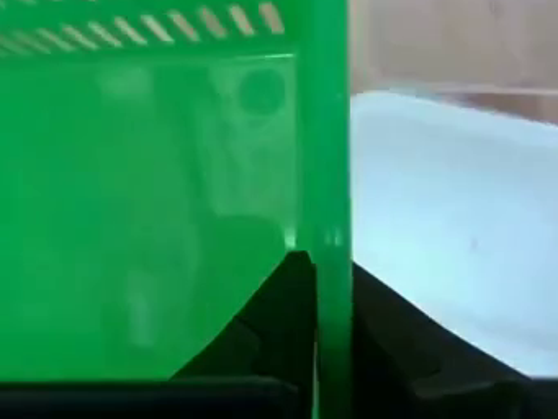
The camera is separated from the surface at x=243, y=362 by 6.3 cm.
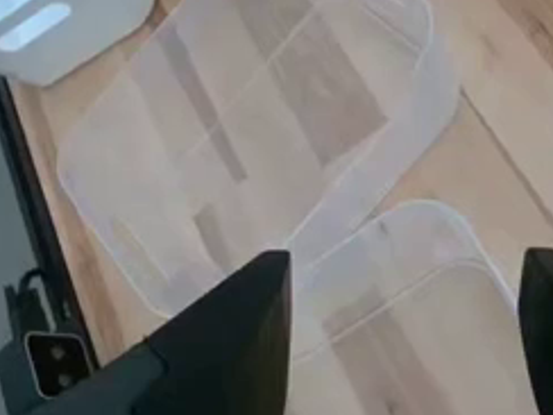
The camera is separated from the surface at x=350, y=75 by 43.4 cm.
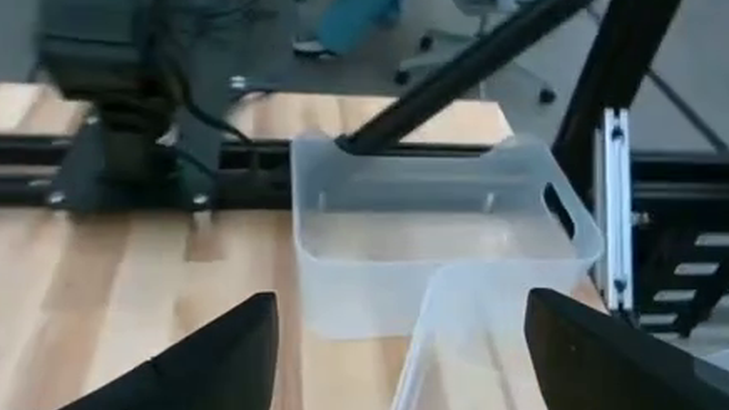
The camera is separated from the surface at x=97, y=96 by 37.4 cm.
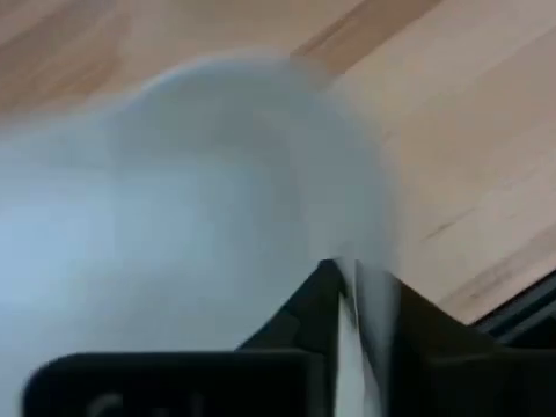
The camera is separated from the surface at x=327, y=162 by 14.4 cm.
